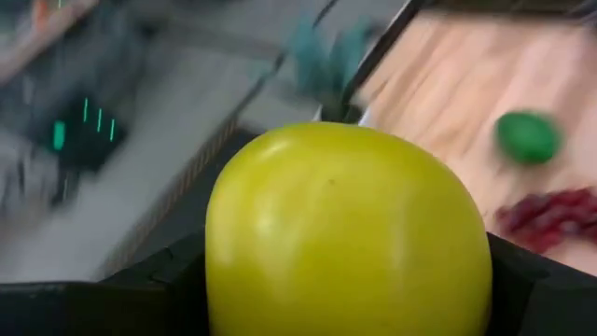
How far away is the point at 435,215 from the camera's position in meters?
0.067

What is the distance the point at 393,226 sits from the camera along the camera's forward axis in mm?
63

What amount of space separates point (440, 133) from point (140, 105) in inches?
107.75

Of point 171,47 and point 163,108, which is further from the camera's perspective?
point 171,47

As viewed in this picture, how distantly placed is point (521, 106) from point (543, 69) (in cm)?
8.5

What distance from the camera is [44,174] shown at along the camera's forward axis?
2.556 metres

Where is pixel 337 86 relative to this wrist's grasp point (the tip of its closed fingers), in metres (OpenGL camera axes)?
(0.043, 0.144, -0.337)

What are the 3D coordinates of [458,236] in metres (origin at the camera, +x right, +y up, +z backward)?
(0.035, -0.015, -0.067)

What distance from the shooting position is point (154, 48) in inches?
114.03

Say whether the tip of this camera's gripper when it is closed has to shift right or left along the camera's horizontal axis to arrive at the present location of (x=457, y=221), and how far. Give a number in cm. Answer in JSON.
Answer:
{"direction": "right", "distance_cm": 2.6}

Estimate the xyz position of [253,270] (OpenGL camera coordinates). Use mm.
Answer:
(-10, -21, -63)

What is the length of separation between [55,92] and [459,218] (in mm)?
3069

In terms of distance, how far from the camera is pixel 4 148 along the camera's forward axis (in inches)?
95.40

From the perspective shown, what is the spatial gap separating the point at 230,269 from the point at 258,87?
2192 millimetres

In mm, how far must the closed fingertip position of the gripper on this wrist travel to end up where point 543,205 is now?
365

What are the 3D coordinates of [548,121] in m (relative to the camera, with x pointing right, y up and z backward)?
(0.325, 0.064, -0.391)

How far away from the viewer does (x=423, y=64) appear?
0.595m

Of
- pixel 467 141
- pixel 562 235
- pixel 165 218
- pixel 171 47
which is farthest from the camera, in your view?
pixel 171 47

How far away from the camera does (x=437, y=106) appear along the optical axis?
0.532 meters

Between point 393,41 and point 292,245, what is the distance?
2.293 ft

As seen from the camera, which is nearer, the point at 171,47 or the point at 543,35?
the point at 543,35

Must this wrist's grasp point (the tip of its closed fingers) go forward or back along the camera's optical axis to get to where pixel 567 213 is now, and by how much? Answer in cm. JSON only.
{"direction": "forward", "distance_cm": 22.7}

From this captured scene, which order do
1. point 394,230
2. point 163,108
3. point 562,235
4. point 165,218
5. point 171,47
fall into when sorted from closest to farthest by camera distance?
1. point 394,230
2. point 562,235
3. point 165,218
4. point 163,108
5. point 171,47

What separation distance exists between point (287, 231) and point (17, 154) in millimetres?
3346

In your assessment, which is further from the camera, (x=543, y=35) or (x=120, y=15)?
(x=120, y=15)

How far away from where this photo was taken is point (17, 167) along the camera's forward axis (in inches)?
98.21

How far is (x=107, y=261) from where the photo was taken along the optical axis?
1879mm
